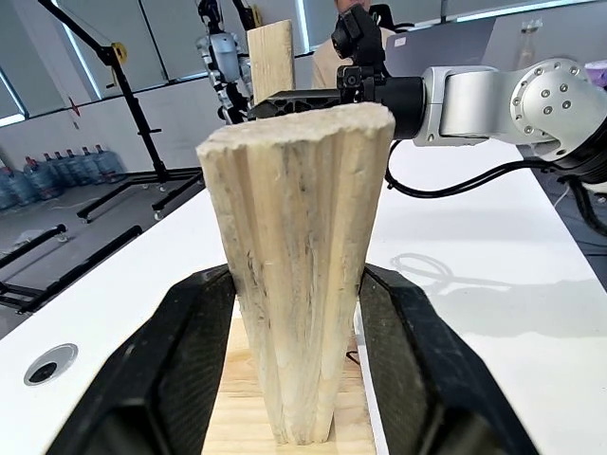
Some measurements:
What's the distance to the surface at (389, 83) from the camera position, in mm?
Approximately 231 mm.

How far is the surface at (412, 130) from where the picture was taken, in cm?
I'd estimate 24.0 cm.

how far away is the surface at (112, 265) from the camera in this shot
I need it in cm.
I'd estimate 49.0 cm.

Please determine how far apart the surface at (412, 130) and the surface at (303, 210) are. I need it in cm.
I get 20.7 cm.

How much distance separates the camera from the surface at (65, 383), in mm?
Close to 308 mm.

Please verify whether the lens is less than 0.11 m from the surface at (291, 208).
yes

